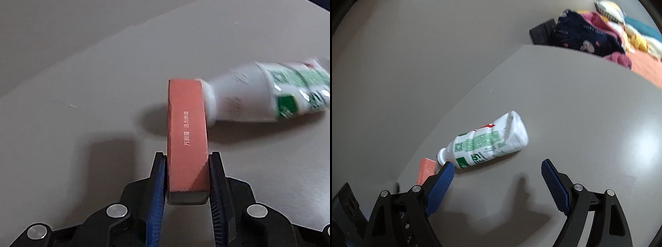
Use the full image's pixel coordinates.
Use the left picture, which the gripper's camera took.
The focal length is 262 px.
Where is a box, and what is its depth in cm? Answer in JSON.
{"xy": [187, 139], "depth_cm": 12.6}
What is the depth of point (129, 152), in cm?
17.2
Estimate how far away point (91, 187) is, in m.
0.150
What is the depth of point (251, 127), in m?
0.200
